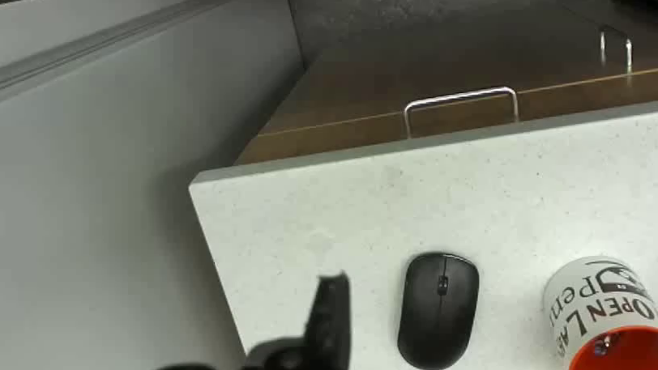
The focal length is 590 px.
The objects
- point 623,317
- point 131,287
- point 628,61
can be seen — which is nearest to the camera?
point 623,317

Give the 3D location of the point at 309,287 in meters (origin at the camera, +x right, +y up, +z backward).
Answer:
(-0.017, -0.090, -0.520)

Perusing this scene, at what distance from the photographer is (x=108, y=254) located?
0.502m

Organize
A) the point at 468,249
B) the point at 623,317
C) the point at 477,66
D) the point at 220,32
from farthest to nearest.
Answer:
1. the point at 220,32
2. the point at 477,66
3. the point at 468,249
4. the point at 623,317

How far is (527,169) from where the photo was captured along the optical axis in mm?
450

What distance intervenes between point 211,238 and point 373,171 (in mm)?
153

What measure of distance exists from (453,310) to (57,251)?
0.303 meters

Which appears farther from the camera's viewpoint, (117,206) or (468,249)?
(117,206)

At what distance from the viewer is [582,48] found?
0.673 m

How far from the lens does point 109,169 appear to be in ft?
1.736

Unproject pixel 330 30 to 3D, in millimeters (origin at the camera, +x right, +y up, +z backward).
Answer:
(6, 352, -1393)

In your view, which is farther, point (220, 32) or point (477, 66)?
point (220, 32)

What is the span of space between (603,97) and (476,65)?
230 millimetres

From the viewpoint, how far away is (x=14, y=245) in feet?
1.338

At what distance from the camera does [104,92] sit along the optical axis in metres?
0.546

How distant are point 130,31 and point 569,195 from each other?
449 mm

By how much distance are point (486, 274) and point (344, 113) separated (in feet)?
0.806

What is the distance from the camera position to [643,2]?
2.770 ft

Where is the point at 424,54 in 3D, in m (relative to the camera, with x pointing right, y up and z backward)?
(0.135, 0.183, -0.839)

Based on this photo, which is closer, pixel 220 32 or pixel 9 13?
pixel 9 13

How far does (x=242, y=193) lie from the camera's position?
0.496 m

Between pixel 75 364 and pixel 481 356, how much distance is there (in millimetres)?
331

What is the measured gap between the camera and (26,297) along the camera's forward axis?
0.408 metres
